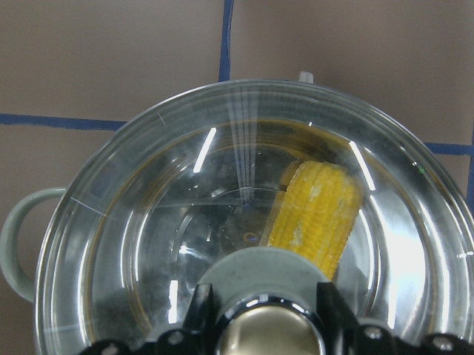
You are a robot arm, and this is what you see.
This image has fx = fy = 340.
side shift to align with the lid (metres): left by 0.06
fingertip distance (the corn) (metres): 0.08
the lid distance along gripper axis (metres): 0.10
